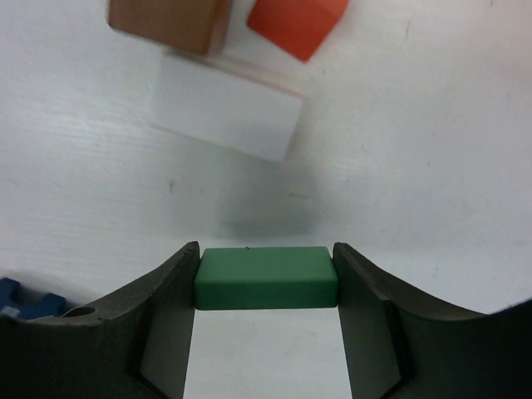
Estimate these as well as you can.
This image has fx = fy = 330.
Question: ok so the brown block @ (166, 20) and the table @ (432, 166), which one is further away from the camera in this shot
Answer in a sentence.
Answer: In terms of distance to the camera, between the brown block @ (166, 20) and the table @ (432, 166) the larger belongs to the table.

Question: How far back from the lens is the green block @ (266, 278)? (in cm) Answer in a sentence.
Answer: The green block @ (266, 278) appears at a camera distance of 12.2 cm.

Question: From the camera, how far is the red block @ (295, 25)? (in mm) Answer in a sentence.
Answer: The depth of the red block @ (295, 25) is 124 mm.

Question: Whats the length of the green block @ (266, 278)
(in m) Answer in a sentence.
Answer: Physically, the green block @ (266, 278) is about 0.054 m in length.

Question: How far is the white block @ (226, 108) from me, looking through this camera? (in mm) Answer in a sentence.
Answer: In this image, the depth of the white block @ (226, 108) is roughly 142 mm.

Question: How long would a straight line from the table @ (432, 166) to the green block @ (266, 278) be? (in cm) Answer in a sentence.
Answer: The distance of the table @ (432, 166) from the green block @ (266, 278) is about 9.9 cm.

